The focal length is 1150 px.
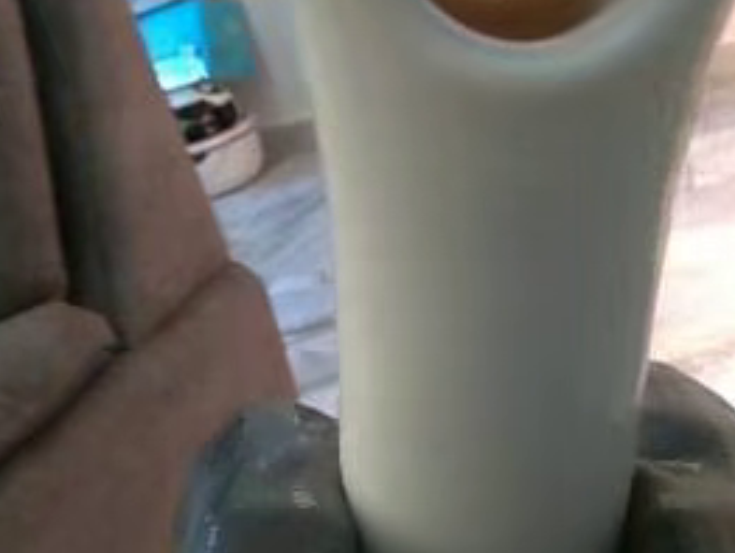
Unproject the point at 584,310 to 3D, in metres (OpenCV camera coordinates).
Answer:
(0.013, 0.002, 0.068)

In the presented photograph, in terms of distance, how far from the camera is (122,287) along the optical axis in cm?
107.0

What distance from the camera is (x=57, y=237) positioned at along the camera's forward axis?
104.4 centimetres

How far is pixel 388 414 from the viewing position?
0.073 m

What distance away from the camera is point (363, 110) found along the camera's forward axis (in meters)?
0.064

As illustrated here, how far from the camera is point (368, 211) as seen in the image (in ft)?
0.223

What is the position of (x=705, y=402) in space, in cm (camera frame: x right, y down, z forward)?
(2.8, 1.1, 9.5)

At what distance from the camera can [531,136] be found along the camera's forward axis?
0.062 m

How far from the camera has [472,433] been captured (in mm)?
70

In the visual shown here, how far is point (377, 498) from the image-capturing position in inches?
2.99

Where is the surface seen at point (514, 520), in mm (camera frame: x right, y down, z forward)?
(10, 16, 73)

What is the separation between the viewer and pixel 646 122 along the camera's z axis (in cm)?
6.5
